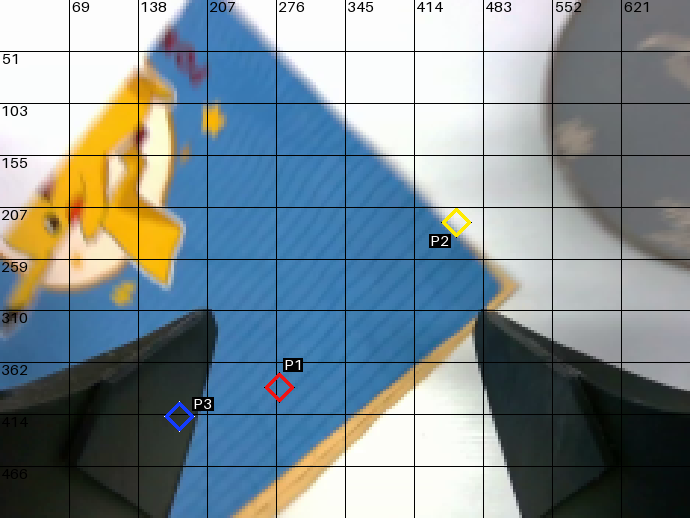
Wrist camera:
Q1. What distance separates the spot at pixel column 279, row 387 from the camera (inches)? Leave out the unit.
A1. 13.0

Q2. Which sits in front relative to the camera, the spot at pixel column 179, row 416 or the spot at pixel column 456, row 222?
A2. spot at pixel column 179, row 416

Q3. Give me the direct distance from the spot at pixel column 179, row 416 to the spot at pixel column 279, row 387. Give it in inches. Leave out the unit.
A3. 8.7

